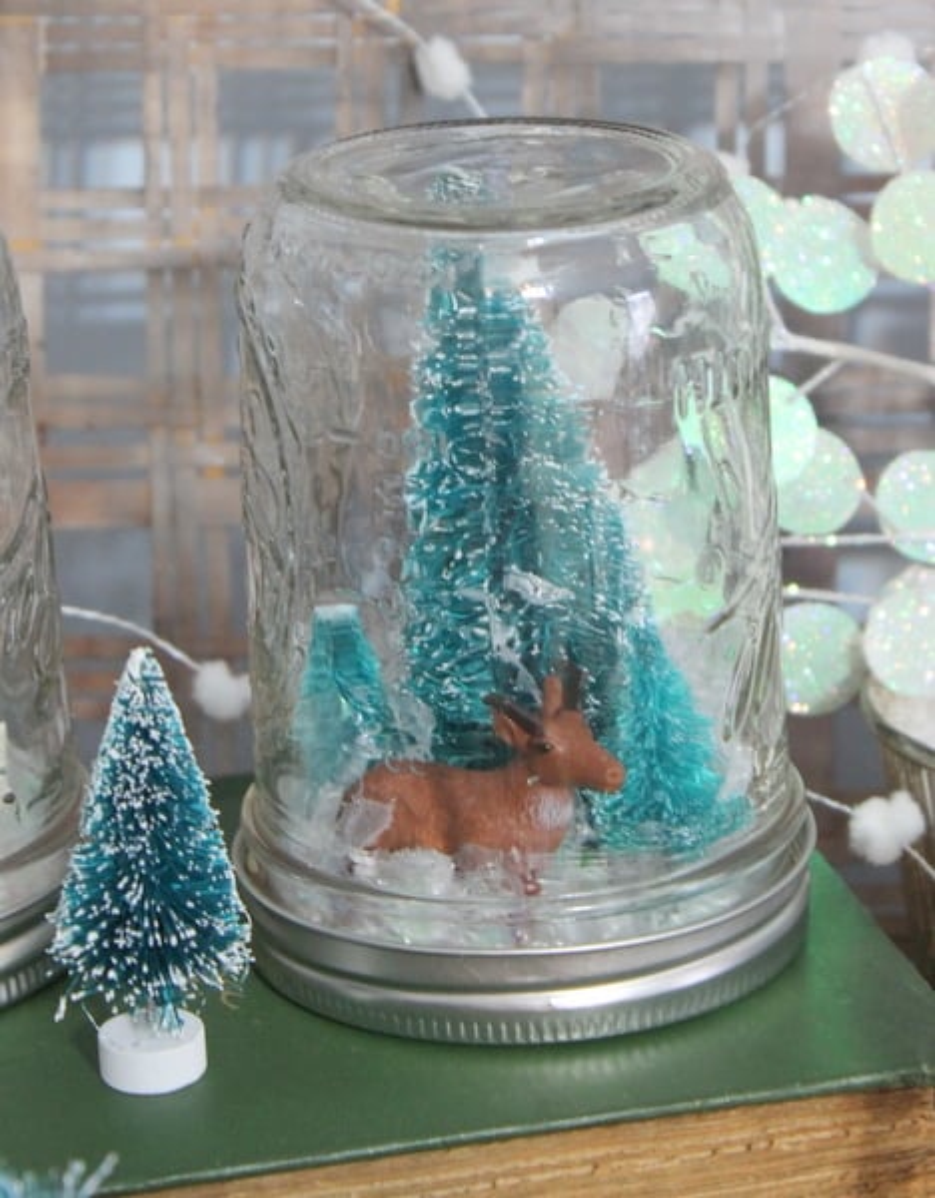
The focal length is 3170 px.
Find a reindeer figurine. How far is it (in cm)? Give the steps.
Pixel: (498, 793)
Opposite edges: (364, 845), (600, 745)
Size in pixels = √((600 − 364)² + (845 − 745)²) = 256 px
True size ≈ 4.0 cm
Depth = focal length × true size / size in pixels = 3170 × 4.0 / 256 = 49.5 cm
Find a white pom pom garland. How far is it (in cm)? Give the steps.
Pixel: (886, 827)
Opposite edges: (852, 849), (918, 805)
Size in pixels = √((918 − 852)² + (849 − 805)²) = 79 px
True size ≈ 1.4 cm
Depth = focal length × true size / size in pixels = 3170 × 1.4 / 79 = 56.2 cm
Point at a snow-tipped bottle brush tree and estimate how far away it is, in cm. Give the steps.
Pixel: (150, 893)
Opposite edges: (146, 649), (150, 1089)
Size in pixels = √((150 − 146)² + (1089 − 649)²) = 440 px
True size ≈ 6.7 cm
Depth = focal length × true size / size in pixels = 3170 × 6.7 / 440 = 48.3 cm
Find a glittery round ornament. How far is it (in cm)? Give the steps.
Pixel: (822, 256)
Opposite edges: (808, 196), (836, 310)
Size in pixels = √((836 − 808)² + (310 − 196)²) = 117 px
True size ≈ 2.2 cm
Depth = focal length × true size / size in pixels = 3170 × 2.2 / 117 = 59.6 cm
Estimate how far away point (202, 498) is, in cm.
62.1
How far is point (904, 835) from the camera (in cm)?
57.1
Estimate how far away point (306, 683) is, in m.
0.528
